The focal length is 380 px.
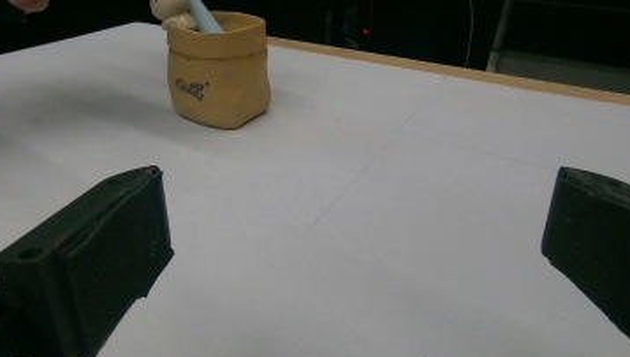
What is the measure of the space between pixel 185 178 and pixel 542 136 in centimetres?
27.2

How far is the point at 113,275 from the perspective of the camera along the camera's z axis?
0.222 feet

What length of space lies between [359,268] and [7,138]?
0.292 m

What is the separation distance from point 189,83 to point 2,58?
1.081ft

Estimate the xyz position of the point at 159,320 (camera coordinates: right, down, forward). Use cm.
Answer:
(-6.6, 6.1, 16.5)

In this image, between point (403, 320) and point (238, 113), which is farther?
point (238, 113)

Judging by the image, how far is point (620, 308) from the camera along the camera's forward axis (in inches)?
2.80

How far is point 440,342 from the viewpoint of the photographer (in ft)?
0.513

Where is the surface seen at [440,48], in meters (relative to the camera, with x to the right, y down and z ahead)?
(0.539, -0.558, 1.607)

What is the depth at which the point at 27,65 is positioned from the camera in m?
0.438

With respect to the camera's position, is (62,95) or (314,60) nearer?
(62,95)

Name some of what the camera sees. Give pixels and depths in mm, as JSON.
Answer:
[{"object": "tan sack-shaped holder", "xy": [215, 67], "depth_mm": 280}]

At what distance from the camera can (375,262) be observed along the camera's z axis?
7.53 inches

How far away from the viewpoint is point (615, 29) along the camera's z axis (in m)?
1.313

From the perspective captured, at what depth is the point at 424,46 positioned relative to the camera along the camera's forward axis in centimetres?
165.5

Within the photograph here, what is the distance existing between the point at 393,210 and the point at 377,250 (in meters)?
0.035

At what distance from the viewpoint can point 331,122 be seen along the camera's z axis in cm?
31.8
